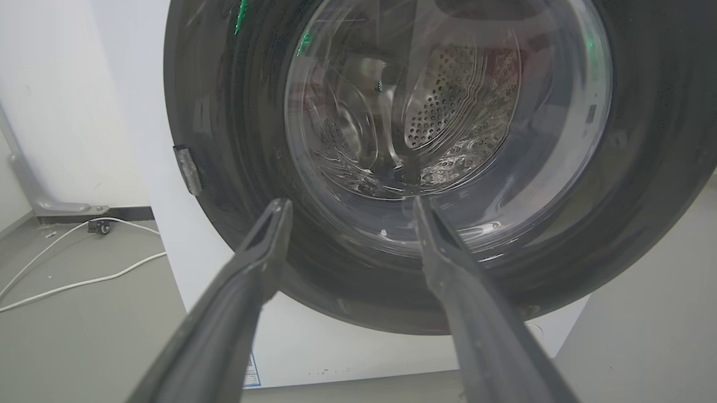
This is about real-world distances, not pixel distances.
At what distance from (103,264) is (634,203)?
43.94 inches

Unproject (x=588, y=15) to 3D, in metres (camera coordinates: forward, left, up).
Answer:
(0.289, -0.227, 0.183)

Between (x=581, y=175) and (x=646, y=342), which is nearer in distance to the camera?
(x=581, y=175)

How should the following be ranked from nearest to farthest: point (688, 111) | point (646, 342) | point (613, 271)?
point (688, 111) → point (613, 271) → point (646, 342)

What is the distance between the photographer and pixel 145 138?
0.974ft

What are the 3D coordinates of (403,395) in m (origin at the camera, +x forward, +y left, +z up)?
(0.544, -0.077, -0.333)

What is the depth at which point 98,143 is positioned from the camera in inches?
33.43

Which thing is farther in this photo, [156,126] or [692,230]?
[692,230]

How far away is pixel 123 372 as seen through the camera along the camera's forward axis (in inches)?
22.59

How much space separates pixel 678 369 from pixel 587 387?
0.210 meters

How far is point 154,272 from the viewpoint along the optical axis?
0.800 metres

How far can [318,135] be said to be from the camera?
0.348m

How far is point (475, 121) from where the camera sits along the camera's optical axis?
0.384 meters

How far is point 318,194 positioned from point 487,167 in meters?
0.228

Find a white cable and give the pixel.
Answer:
(49, 292)

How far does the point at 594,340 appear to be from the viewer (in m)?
0.640

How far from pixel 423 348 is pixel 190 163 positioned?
17.33 inches

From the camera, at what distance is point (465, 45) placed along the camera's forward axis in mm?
331
